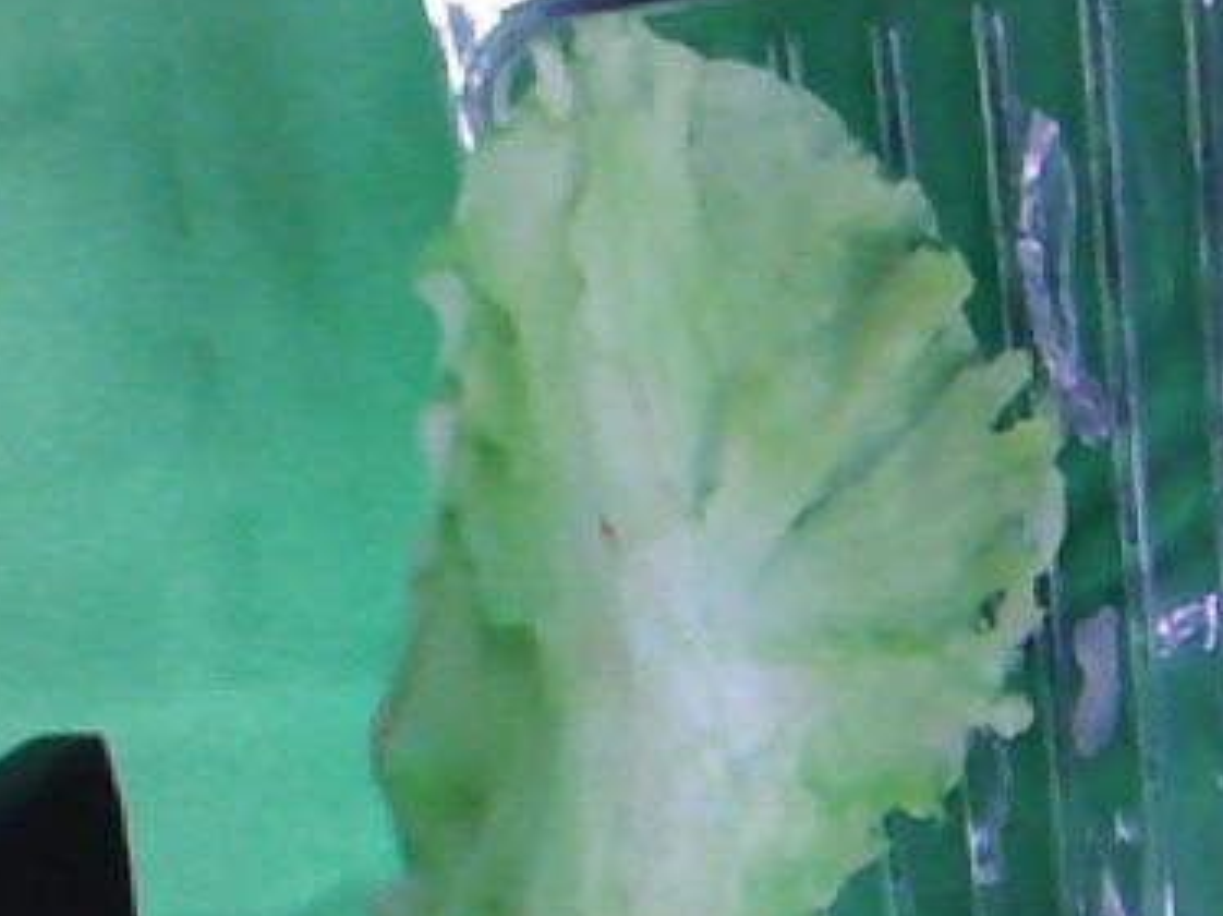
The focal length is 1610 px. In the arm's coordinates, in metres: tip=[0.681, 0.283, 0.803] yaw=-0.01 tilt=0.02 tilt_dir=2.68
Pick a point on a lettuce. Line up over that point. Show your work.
Lettuce: at (707, 688)
Going straight down, the gripper lands at: (702, 563)
Gap right in the picture ≈ 0.001 m
Gap up in the picture ≈ -0.015 m
Picture right, in the arm's axes = (cos(yaw), sin(yaw)) = (cos(-0.01), sin(-0.01)) = (1.000, -0.010)
Picture up, in the arm's axes = (-sin(yaw), cos(yaw)) = (0.010, 1.000)
Move = gap right × picture right + gap up × picture up = 0.001 × (1.000, -0.010) + (-0.015) × (0.010, 1.000) = (0.001, -0.015) m
Goal = tip + move = (0.681, 0.283) + (0.001, -0.015) = (0.682, 0.268) m
Distance to move = √(0.001² + (-0.015)²) = 0.015 m
Lined up before moving (within 0.02 m)? 0.015 < 0.02, so yes
